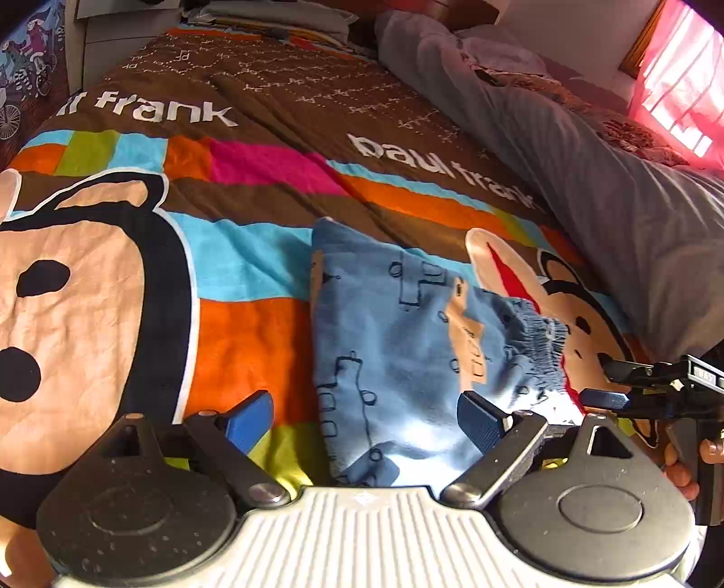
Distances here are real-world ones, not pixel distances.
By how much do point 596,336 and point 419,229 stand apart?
302 millimetres

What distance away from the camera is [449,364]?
0.684 feet

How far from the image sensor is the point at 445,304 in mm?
232

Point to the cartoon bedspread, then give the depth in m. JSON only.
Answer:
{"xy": [254, 326], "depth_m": 0.207}

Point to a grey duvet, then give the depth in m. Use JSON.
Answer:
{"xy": [588, 158], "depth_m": 0.473}

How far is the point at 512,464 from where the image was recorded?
0.07 m

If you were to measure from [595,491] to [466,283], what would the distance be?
0.21 m

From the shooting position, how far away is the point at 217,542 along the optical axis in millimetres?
41

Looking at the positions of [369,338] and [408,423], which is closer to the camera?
[408,423]

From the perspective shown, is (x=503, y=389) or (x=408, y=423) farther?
(x=503, y=389)

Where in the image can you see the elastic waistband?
[539,344]

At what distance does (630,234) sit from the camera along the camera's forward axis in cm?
40.6

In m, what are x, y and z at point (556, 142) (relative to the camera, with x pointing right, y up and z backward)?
(0.385, 0.346, -0.532)

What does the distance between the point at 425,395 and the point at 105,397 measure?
0.18 meters

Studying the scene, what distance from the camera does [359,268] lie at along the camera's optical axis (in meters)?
0.23

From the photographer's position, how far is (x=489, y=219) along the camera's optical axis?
45.6 centimetres

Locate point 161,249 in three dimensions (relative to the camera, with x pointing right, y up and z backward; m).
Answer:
(-0.147, 0.046, -0.206)

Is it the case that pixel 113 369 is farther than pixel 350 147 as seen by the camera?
No

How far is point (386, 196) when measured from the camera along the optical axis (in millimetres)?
379

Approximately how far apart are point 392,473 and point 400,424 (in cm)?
2.9
